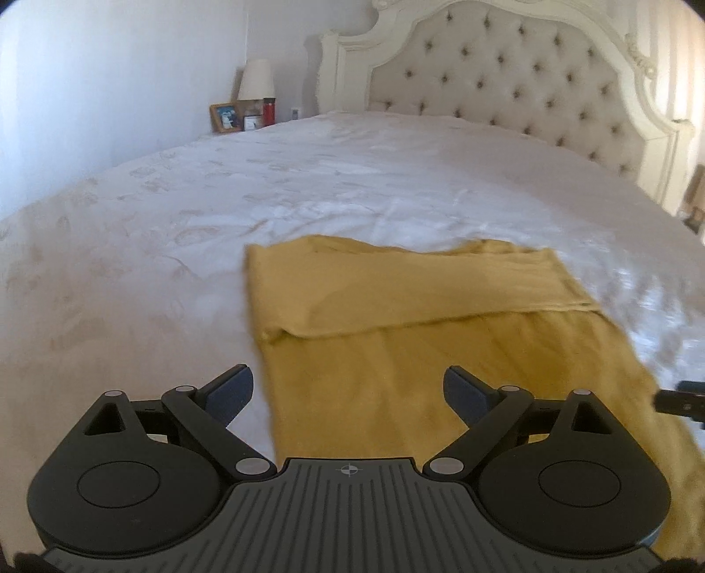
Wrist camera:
Roughly how far is pixel (200, 332) from pixel (600, 292) in the actual scene in centimetres?
=> 50
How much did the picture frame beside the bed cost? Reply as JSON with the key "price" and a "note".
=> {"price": null, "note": "The photo doesn't show what the picture frame cost."}
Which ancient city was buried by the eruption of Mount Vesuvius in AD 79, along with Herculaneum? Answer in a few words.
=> Pompeii
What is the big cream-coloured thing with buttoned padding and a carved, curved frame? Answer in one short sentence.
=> It is the headboard of a bed.
Find the distance between pixel (350, 86) and the yellow garment at (397, 353). (Unit: centimetres)
=> 139
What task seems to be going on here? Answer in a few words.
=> Folding a garment
